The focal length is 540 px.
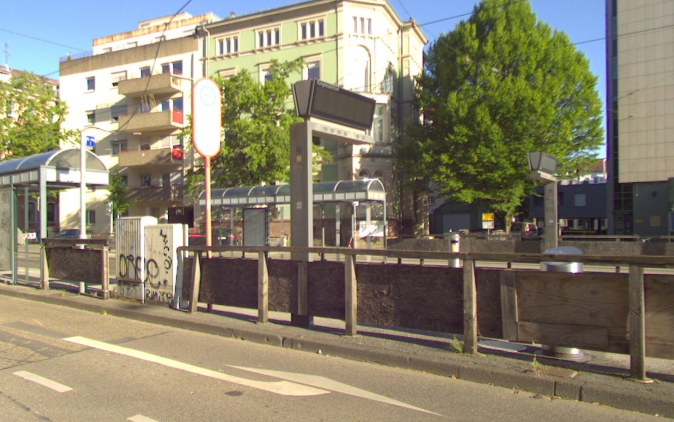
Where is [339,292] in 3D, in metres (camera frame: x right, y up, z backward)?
(0.02, -0.96, -6.66)

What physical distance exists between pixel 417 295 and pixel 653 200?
34776 millimetres

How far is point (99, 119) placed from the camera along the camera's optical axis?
142 feet

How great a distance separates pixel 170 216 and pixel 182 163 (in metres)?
6.04

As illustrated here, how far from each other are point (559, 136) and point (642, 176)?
5.26 meters

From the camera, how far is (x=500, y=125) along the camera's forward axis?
34859 mm

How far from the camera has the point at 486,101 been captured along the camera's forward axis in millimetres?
30500

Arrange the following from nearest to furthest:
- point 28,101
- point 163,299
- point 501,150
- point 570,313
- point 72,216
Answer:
point 570,313, point 163,299, point 501,150, point 28,101, point 72,216

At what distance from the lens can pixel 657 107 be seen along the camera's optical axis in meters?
35.5

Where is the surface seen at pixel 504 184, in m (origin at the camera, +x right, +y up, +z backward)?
(10.39, 1.61, -35.94)

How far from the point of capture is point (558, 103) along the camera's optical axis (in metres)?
34.6

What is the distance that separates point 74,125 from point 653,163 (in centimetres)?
4246

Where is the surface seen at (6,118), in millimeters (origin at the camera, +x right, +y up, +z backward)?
(-28110, 7728, -43051)

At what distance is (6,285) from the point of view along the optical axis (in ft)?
38.4

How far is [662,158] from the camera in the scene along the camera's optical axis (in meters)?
35.3

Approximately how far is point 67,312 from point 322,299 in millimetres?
4744

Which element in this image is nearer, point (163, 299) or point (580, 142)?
point (163, 299)

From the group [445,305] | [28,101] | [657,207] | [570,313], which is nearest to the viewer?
[570,313]

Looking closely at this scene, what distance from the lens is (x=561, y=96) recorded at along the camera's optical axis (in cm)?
3242

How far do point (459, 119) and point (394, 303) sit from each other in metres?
25.9

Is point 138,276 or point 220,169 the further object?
point 220,169

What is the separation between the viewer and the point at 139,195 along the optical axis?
39862 millimetres

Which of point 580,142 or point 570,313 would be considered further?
point 580,142
